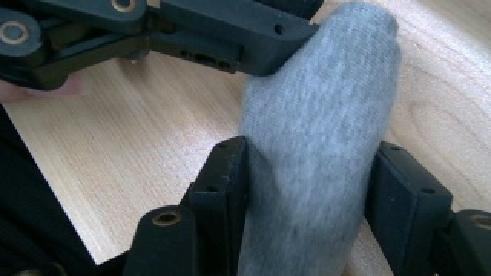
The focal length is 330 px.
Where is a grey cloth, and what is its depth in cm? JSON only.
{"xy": [315, 177], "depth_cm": 7.5}
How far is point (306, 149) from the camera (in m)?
0.075
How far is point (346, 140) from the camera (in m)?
0.074
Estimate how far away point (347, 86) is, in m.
0.074
